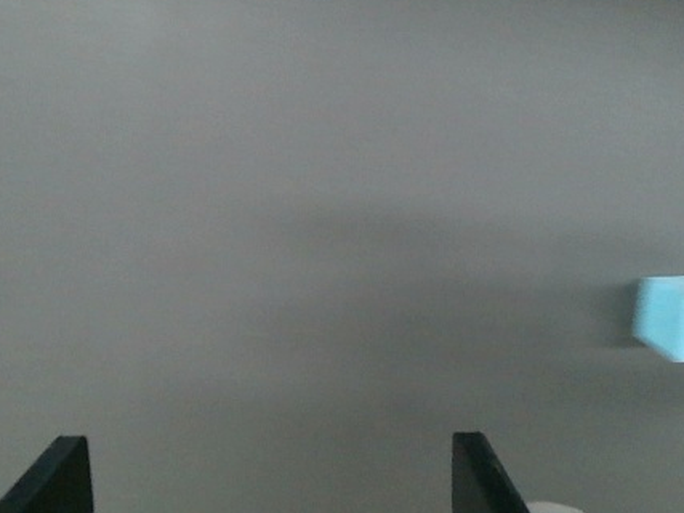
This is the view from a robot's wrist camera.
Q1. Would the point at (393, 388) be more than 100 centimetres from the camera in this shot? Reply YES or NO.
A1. NO

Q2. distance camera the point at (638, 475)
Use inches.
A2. 25.4

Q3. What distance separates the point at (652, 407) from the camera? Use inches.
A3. 24.6

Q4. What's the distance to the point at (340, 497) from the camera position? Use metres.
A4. 0.612

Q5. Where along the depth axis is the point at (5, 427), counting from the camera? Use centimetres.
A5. 55.2

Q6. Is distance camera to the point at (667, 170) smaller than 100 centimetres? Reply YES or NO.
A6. YES

